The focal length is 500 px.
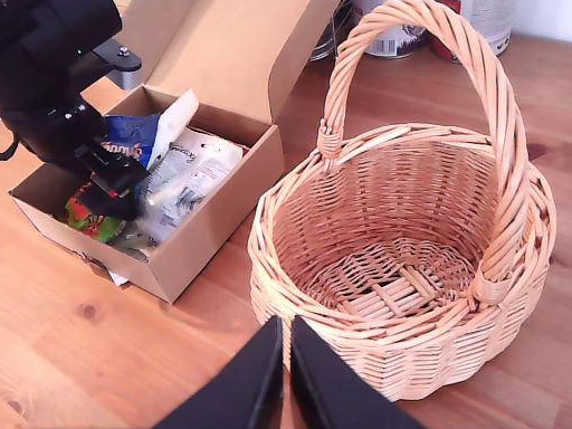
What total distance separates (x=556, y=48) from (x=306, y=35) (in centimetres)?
35.1

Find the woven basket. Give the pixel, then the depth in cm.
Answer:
(404,244), 47.1 cm

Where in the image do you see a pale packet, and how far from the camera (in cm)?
[186, 172], 53.5 cm

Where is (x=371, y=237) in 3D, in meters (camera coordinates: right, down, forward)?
(0.080, 0.022, 0.476)

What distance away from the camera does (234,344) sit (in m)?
0.435

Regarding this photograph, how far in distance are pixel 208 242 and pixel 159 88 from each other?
231 millimetres

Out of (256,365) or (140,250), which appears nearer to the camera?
(256,365)

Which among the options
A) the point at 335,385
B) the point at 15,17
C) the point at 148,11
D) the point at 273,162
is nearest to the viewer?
the point at 335,385

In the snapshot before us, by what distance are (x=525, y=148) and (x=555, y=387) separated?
0.744 feet

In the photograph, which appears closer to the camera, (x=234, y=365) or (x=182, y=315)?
(x=234, y=365)

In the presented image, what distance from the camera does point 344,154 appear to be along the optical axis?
0.402 metres

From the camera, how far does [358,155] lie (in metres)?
0.410

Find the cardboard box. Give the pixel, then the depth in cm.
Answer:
(216, 206), 46.7 cm

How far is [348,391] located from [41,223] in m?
0.485

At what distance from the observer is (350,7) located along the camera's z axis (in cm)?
69.6

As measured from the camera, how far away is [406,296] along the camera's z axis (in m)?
0.435

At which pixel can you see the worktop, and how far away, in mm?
[13, 333], 474 mm

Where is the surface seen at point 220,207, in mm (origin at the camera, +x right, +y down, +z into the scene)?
(-62, -7, 475)

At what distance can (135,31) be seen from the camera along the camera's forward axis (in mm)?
599

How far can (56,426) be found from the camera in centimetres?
40.8

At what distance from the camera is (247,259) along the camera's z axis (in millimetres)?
496
